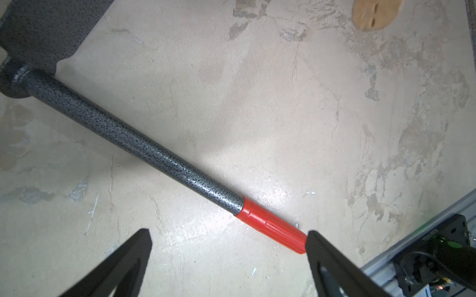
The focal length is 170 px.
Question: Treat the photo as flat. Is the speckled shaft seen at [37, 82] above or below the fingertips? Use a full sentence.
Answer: In the photo, the speckled shaft seen at [37, 82] is above the fingertips.

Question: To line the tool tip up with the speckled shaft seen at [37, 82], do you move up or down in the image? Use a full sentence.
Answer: To point straight at the speckled shaft, the robot's hand shifts in its camera picture up.

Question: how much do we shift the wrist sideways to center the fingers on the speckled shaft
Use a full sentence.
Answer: Measured sideways from the fingers, the position of the speckled shaft is 0.159 m to the left.

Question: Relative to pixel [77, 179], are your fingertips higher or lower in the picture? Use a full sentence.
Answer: The fingertips are lower in the picture.

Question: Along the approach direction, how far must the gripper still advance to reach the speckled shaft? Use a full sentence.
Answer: The approach-axis offset between the TCP and the speckled shaft is 0.081 m.

